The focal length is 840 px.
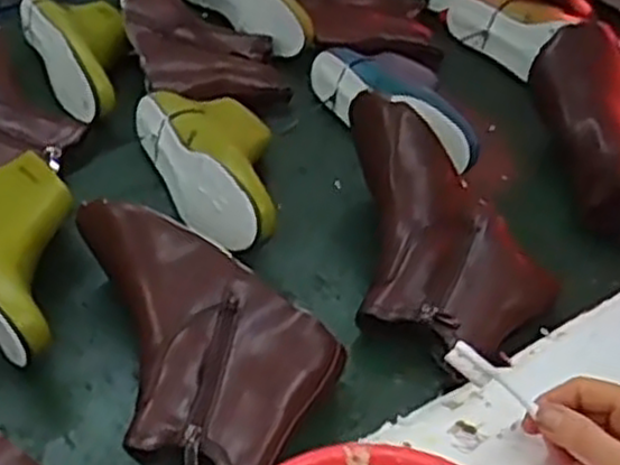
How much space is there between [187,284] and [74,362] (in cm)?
11.4

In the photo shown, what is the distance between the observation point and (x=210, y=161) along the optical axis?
71.7 cm

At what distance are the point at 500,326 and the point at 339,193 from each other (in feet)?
0.78

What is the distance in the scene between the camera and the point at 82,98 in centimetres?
84.7

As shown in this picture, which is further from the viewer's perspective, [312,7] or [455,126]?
[312,7]

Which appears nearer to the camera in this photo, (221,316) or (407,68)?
(221,316)

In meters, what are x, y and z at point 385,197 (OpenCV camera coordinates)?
(0.063, -0.028, 0.718)

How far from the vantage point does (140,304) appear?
2.099 ft

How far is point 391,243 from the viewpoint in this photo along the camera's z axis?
690 millimetres

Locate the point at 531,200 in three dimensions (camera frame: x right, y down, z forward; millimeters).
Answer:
(216, -31, 839)

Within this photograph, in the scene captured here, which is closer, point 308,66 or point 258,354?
point 258,354

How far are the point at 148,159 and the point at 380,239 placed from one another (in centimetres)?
25.4

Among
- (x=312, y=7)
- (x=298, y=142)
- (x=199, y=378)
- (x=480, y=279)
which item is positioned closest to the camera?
(x=199, y=378)

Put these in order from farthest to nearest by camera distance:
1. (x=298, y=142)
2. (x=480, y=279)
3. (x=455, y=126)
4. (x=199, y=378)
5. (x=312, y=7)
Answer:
(x=312, y=7) > (x=298, y=142) > (x=455, y=126) > (x=480, y=279) > (x=199, y=378)

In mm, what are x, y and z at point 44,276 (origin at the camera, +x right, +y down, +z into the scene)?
(-237, 39, 737)

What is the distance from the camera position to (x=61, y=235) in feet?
2.50

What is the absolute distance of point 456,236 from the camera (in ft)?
2.30

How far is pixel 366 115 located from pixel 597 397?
32.7 cm

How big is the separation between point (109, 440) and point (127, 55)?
46.2 cm

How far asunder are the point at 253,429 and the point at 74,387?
157 millimetres

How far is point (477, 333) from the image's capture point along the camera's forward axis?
65.2 cm

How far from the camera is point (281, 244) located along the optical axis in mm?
736

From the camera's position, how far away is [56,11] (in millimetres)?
920
